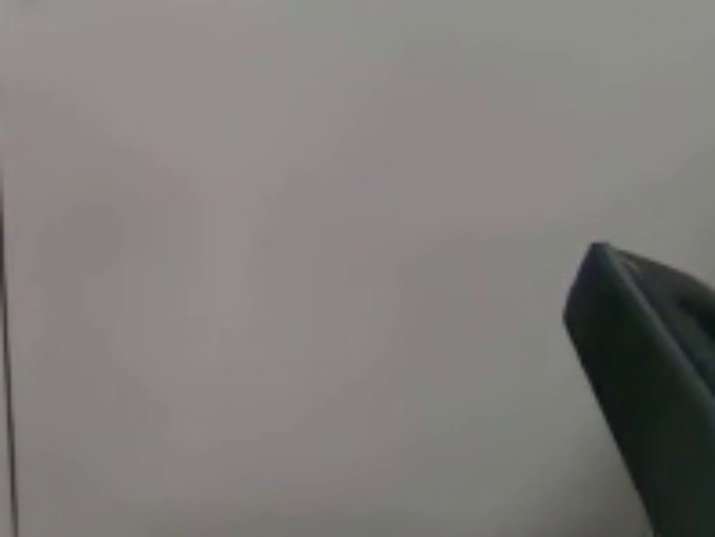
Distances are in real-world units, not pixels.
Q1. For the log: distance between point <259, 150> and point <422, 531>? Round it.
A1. 13 inches.

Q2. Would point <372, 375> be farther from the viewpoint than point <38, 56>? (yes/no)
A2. Yes.

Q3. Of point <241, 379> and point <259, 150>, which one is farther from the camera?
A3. Point <241, 379>.

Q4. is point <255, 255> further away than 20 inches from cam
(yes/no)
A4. Yes.

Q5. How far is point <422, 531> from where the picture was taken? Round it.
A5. 33 inches.

